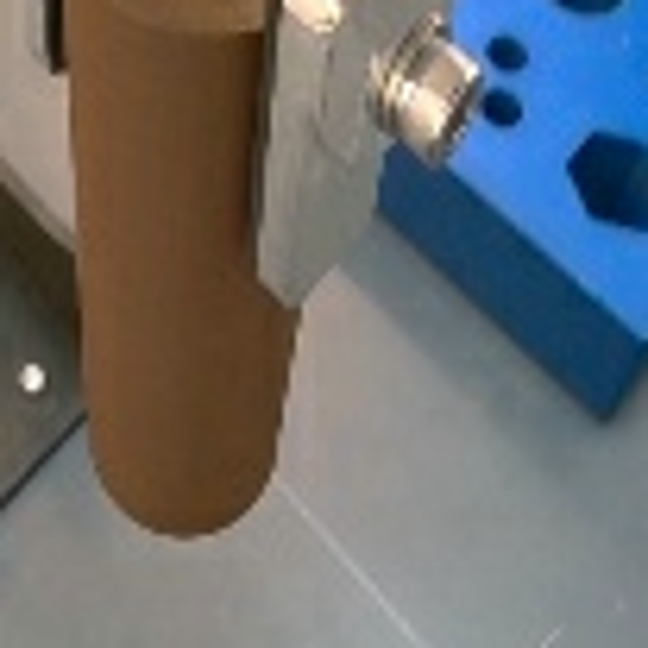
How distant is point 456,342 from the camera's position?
464mm

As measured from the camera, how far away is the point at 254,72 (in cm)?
12.0

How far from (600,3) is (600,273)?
0.155 meters

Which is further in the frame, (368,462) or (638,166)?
(638,166)

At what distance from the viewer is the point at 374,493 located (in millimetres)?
425

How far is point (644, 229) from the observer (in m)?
0.472

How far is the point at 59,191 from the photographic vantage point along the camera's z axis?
47.7cm

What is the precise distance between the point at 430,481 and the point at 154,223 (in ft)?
1.019

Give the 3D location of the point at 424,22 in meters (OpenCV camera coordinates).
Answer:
(0.011, -0.026, 0.115)

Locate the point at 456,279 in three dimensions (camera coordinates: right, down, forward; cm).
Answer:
(5.9, -1.5, 47.4)

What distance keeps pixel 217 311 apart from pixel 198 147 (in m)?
0.027

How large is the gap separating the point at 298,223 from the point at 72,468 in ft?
1.028

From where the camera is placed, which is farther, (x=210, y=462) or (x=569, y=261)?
(x=569, y=261)

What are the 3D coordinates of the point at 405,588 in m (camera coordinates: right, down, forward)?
(0.031, 0.080, 0.409)

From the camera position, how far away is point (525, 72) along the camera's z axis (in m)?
0.469

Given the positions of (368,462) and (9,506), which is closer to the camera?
(9,506)

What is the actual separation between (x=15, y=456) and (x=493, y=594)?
0.661 ft

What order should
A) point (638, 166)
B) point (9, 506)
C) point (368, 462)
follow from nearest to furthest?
point (9, 506) → point (368, 462) → point (638, 166)

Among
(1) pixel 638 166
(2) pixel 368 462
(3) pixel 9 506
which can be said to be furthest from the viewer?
(1) pixel 638 166

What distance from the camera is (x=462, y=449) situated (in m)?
0.439

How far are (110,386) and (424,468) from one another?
283 millimetres

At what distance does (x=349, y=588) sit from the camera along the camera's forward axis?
406mm

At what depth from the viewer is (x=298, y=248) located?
0.127 meters
